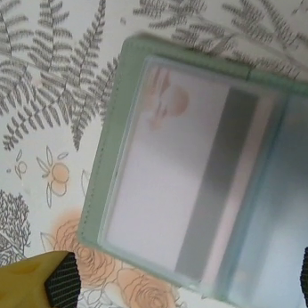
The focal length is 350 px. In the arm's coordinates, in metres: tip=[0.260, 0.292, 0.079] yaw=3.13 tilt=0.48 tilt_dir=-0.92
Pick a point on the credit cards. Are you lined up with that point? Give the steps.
Credit cards: at (175, 176)
Spot straight below the gripper: (229, 206)
Gap right in the image ≈ -0.024 m
Gap up in the image ≈ 0.012 m
Image right, in the arm's axes = (cos(yaw), sin(yaw)) = (cos(3.13), sin(3.13)) = (-1.000, 0.012)
Image up, in the arm's axes = (-sin(yaw), cos(yaw)) = (-0.012, -1.000)
Move = gap right × image right + gap up × image up = -0.024 × (-1.000, 0.012) + 0.012 × (-0.012, -1.000) = (0.024, -0.012) m
Goal = tip + move = (0.260, 0.292) + (0.024, -0.012) = (0.284, 0.280) m
Distance to move = √(0.024² + (-0.012)²) = 0.027 m
Lined up (within 0.02 m)? 0.027 ≥ 0.02, so no
